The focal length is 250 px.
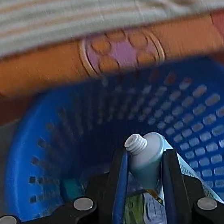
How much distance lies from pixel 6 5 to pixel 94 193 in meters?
0.13

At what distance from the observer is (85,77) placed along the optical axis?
0.487 feet

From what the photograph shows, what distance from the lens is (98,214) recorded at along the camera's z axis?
0.08 metres

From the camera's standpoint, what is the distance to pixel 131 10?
0.16 m

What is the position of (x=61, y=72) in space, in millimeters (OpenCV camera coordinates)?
(-30, -23, 143)

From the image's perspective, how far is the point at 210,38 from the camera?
0.17 meters

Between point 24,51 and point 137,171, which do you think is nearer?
point 137,171

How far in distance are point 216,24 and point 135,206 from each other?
0.862 feet

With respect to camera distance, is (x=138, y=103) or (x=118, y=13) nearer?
(x=118, y=13)

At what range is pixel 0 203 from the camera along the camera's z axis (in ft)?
1.29

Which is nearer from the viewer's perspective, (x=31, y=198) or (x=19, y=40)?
(x=19, y=40)

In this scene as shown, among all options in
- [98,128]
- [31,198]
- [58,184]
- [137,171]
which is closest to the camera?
[137,171]

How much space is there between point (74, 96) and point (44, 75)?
0.09 meters

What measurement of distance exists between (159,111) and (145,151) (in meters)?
0.23

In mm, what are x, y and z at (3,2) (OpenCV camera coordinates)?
(-74, -70, 144)

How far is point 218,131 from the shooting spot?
281mm

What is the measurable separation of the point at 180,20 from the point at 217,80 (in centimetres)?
9.0

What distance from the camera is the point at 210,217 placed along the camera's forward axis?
70mm

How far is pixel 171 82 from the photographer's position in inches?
10.37

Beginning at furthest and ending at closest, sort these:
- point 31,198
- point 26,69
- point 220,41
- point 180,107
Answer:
point 180,107 → point 31,198 → point 220,41 → point 26,69

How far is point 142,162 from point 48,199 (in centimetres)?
19.6

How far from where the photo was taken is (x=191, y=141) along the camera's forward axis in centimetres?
34.8

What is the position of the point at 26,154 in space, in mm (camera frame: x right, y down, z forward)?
(-70, 35, 193)
